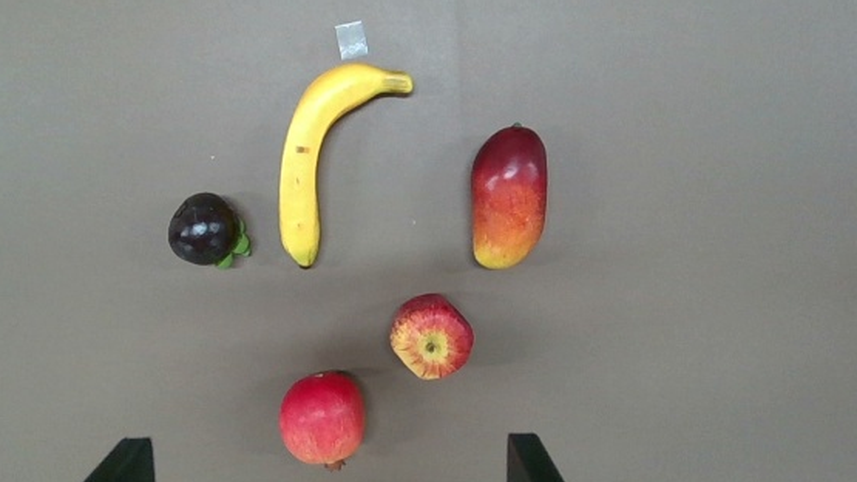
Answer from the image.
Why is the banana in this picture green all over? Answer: It isn't green all over; the banana is mostly yellow.
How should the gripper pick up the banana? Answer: Close the jaws gently across its narrow width near the middle of the curve, so it stays balanced.
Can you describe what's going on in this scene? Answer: Several pieces of fruit, or lookalikes, are spread out on a plain grey-brown surface, including a banana, a mango and a dark purple round one with green leaves. Two more reddish round fruits sit nearer the bottom, and a small silvery piece of tape is stuck near the top. The dark tips of a gripper poke in at the lower edge.
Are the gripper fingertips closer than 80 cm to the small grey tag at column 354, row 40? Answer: Yes.
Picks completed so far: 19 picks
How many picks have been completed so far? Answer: So far, 19 picks have been completed.
